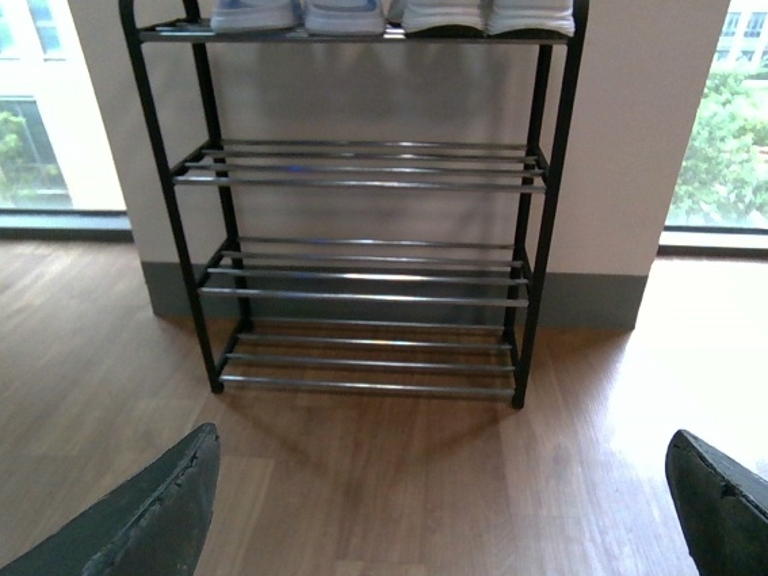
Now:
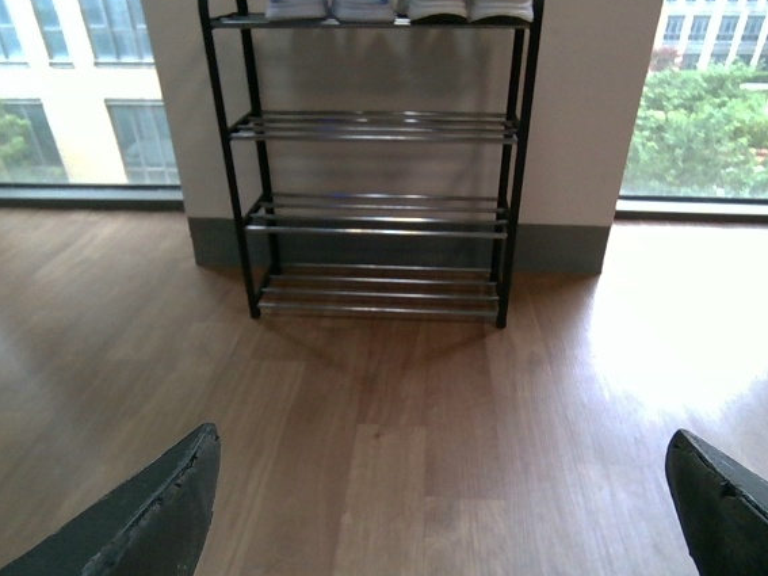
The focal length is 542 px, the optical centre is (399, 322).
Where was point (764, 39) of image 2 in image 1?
[767, 36]
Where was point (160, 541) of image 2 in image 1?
on the gripper
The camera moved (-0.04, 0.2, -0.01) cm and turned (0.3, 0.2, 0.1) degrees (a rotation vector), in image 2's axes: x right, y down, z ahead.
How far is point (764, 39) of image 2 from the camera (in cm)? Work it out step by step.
Same point in image 1: (767, 36)
Lens distortion: small
Without the rotation = (767, 36) rotated by (-0.3, -0.2, -0.1) degrees = (763, 40)
Disparity in x = 763 - 764 = -1 px, too small to triangulate
Estimated depth ≈ 122.1 cm
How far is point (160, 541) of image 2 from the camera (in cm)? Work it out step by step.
Same point in image 1: it moves with the camera, so can't triangulate
Estimated depth ≈ 7.7 cm
